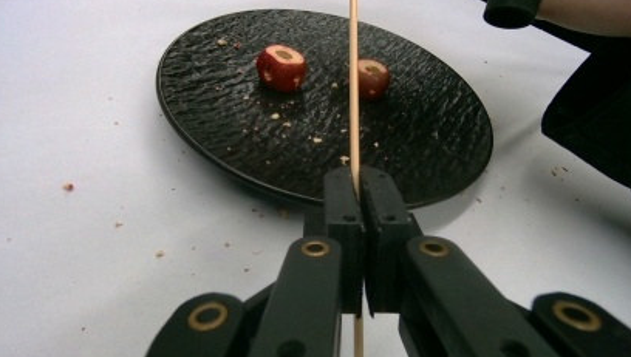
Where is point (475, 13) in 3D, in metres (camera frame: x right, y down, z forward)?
(0.212, -0.220, 0.438)

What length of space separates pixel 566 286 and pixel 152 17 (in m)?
0.335

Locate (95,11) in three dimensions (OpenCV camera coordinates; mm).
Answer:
(-173, -131, 262)

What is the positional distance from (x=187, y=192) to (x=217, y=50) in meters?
0.112

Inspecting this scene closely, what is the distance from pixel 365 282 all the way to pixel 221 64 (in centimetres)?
18.3

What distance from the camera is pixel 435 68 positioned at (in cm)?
25.7

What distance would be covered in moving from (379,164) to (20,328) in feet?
0.531

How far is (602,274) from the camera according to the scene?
0.173 m

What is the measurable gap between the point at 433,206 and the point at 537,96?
20.4 cm

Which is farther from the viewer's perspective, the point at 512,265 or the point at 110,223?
the point at 512,265

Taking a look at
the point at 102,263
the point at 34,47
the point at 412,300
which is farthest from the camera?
the point at 34,47

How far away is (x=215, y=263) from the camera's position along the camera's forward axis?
0.141 metres

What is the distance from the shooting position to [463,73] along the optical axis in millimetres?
310

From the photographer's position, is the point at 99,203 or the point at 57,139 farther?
the point at 57,139

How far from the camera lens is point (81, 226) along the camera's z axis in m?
0.141

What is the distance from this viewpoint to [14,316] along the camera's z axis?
116 mm

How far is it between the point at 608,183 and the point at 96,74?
0.351 m

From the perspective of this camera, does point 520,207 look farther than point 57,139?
Yes

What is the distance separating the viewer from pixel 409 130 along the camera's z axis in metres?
0.213

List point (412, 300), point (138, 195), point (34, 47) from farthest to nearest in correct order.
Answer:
1. point (34, 47)
2. point (138, 195)
3. point (412, 300)

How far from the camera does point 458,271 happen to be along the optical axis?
62 millimetres

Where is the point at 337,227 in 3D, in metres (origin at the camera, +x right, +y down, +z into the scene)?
(0.005, 0.011, 0.077)

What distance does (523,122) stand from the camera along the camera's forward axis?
26.7 cm
